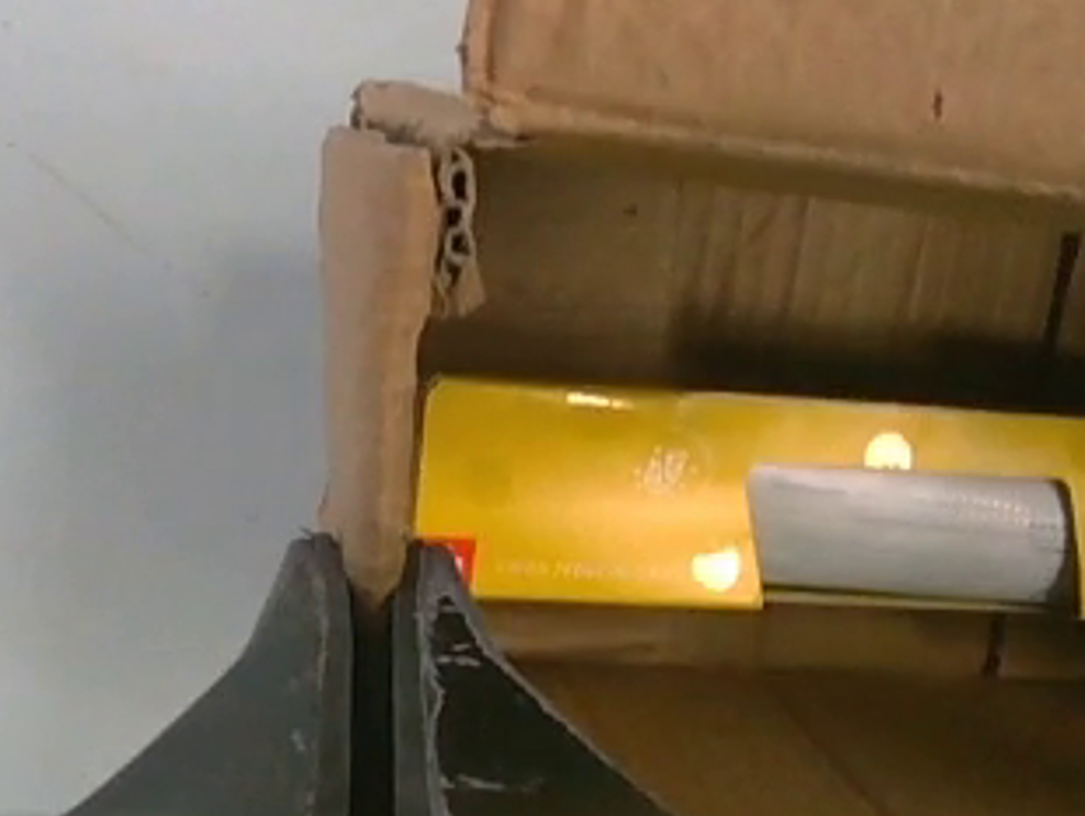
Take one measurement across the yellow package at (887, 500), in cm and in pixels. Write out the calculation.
Real span ≈ 3.4 cm
Edge pixels: (882, 600), (892, 408)
Span in the image = √((892 − 882)² + (600 − 408)²) = 192 px
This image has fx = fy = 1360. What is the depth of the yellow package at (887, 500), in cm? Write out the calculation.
Distance = focal length × real span / span in the image = 1360 × 3.4 / 192 = 24.1 cm
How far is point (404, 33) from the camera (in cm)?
32.2
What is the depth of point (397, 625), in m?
0.115
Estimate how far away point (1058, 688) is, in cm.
27.1
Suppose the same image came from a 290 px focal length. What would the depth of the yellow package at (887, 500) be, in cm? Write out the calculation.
Distance = focal length × real span / span in the image = 290 × 3.4 / 192 = 5.1 cm
